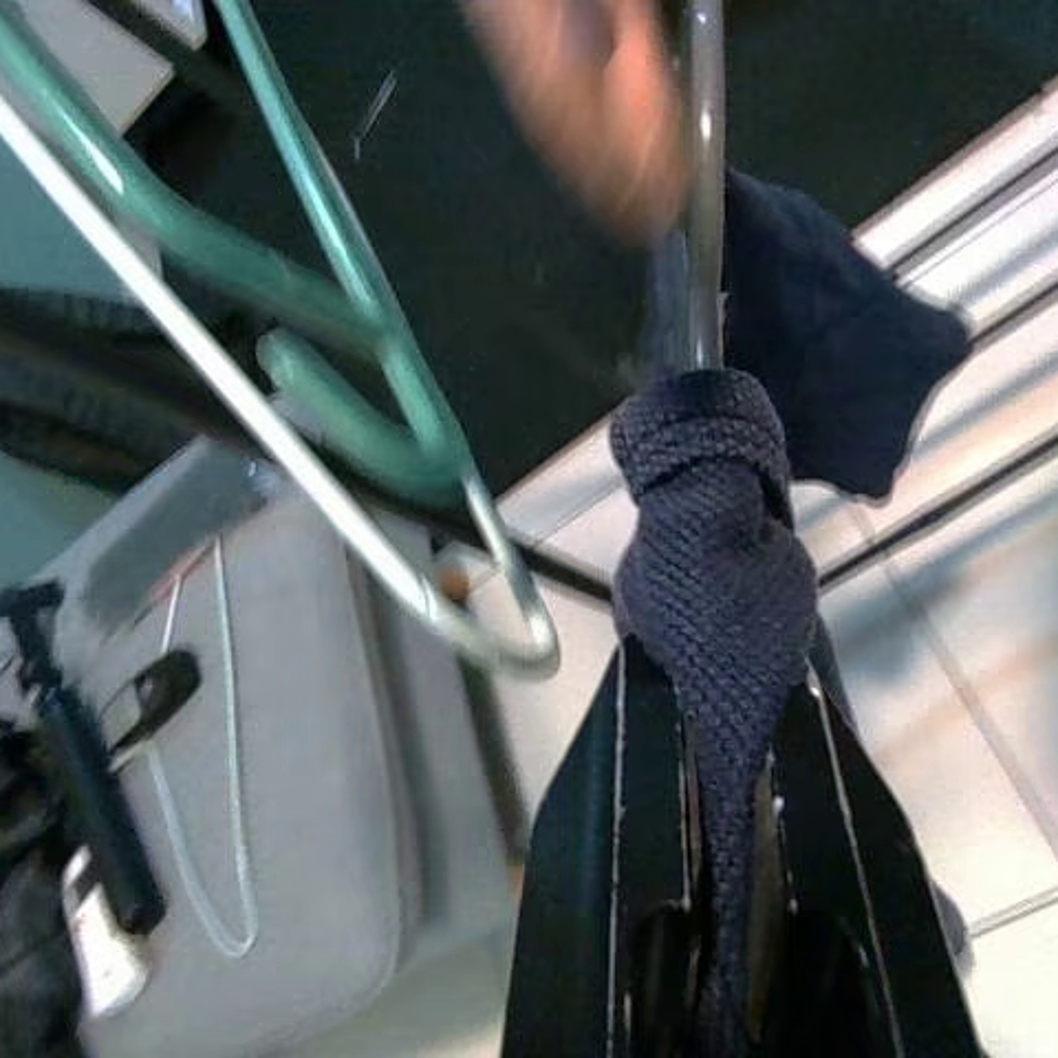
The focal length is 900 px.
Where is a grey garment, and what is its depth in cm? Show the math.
Location: (713, 589)
Edges: (698, 373), (746, 992)
Size in the image = √((746 − 698)² + (992 − 373)²) = 621 px
Actual size ≈ 6.1 cm
Depth = focal length × actual size / size in the image = 900 × 6.1 / 621 = 8.8 cm
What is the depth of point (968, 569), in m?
0.750
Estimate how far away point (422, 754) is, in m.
0.637
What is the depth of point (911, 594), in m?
0.771
